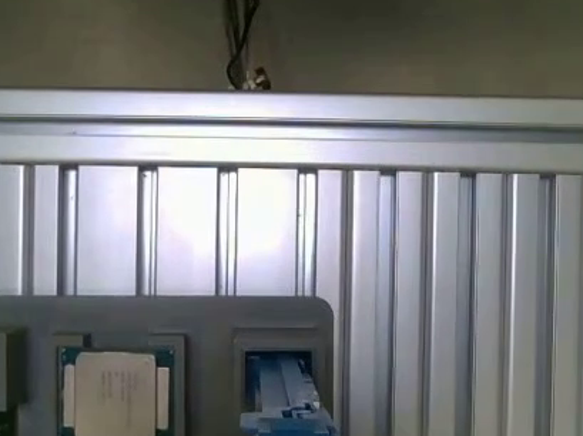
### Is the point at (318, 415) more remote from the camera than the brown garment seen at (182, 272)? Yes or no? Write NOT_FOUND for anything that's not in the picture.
NOT_FOUND

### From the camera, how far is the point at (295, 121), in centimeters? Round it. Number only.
28

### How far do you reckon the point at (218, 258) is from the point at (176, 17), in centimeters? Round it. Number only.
98

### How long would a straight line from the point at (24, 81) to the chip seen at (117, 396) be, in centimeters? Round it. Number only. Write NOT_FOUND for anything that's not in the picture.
103

